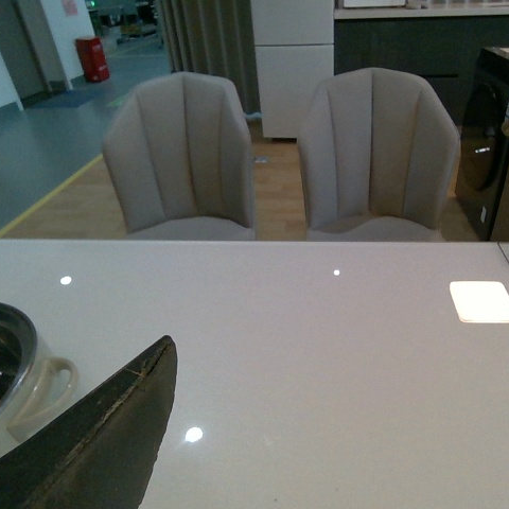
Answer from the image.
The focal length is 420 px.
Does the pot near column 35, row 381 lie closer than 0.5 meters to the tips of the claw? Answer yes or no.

Yes

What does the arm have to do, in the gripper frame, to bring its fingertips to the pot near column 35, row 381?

Left: 0.259 meters, down: 0.212 meters, forward: 0.193 meters

